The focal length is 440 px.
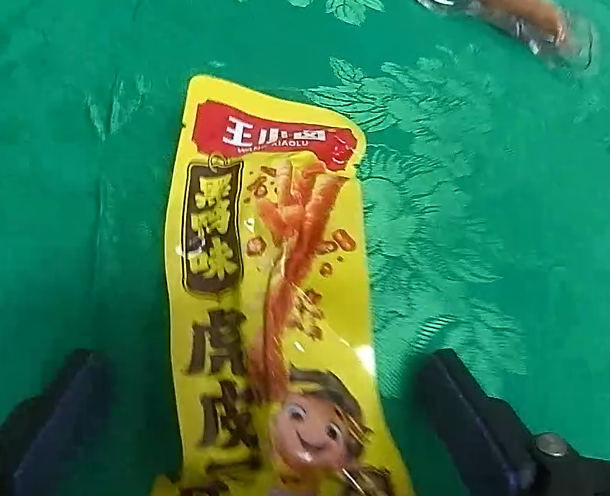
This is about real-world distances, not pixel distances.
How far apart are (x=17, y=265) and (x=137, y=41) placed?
0.395ft

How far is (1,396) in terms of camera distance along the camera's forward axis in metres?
0.10

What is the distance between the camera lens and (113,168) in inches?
5.62

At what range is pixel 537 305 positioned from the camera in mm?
131

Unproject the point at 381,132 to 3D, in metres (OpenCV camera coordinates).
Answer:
(0.030, -0.043, 0.160)

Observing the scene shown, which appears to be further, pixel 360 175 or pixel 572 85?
pixel 572 85

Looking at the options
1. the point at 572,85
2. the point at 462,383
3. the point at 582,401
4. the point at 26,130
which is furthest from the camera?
the point at 572,85

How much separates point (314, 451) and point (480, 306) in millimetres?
70

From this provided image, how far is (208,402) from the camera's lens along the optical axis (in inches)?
3.94

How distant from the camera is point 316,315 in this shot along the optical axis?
0.368ft

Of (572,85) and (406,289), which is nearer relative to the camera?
(406,289)

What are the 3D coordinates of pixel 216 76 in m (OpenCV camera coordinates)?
(-0.036, -0.072, 0.169)

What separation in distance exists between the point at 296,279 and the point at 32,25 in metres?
0.21

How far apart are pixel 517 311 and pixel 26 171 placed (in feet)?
0.60

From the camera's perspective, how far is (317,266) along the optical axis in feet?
0.39

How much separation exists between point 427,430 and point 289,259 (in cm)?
6.1

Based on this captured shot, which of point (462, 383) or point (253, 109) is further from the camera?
point (253, 109)

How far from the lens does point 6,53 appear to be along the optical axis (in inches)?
6.84

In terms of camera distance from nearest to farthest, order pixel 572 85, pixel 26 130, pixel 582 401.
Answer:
pixel 582 401, pixel 26 130, pixel 572 85

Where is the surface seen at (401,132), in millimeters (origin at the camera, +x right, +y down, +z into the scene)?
(38, -44, 161)

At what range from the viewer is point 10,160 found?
141mm

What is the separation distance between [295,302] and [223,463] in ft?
0.15

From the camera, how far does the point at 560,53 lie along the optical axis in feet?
0.68
